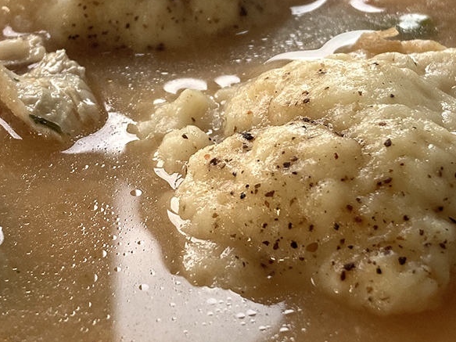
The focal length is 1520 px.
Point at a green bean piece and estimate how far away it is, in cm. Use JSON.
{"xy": [408, 26], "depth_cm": 27.1}
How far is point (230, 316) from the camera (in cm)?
20.4
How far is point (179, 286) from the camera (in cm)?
20.8
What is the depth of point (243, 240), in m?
0.211
